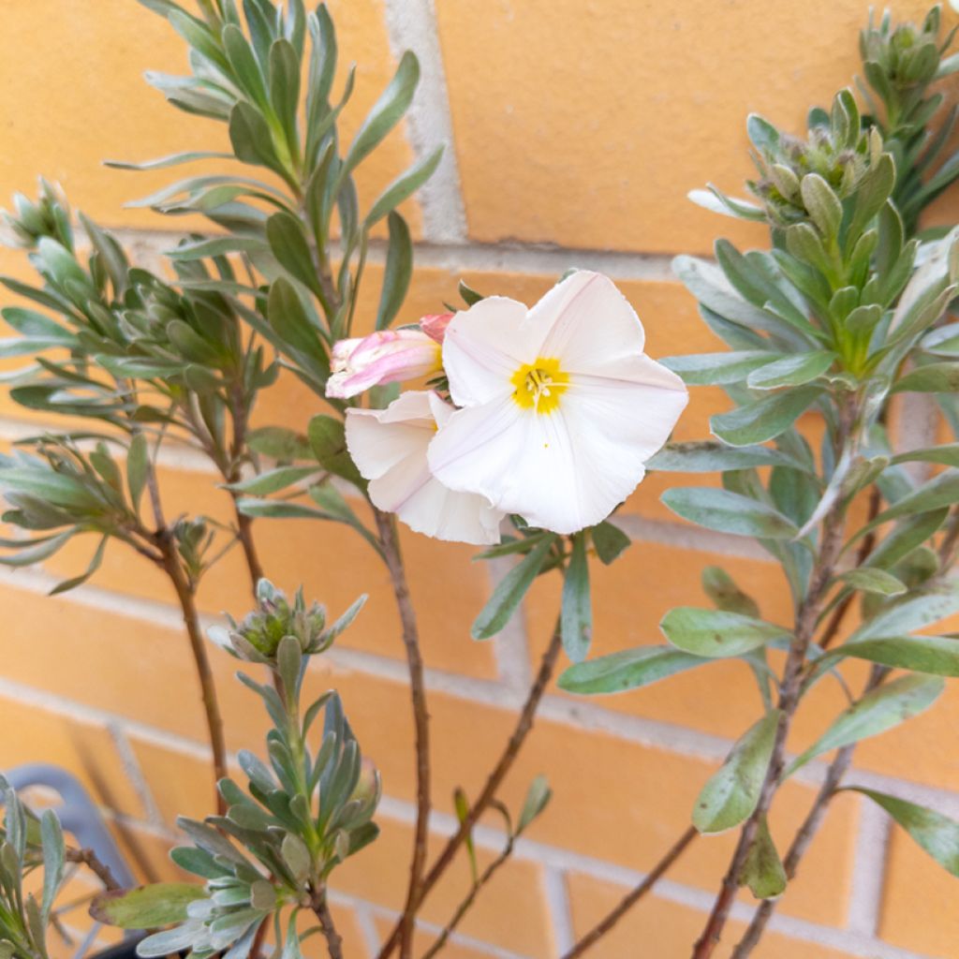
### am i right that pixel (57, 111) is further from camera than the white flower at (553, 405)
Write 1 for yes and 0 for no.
1

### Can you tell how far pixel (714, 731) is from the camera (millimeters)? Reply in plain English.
The distance from the camera to pixel (714, 731) is 335 millimeters.

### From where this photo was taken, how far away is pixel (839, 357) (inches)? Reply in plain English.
The z-distance from the camera to pixel (839, 357) is 9.0 inches.

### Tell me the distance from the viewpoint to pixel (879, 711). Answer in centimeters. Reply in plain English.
The depth of pixel (879, 711) is 24.8 centimeters.

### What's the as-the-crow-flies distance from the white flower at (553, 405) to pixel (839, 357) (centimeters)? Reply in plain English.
A straight line from the white flower at (553, 405) to pixel (839, 357) would be 4.8 centimeters long.

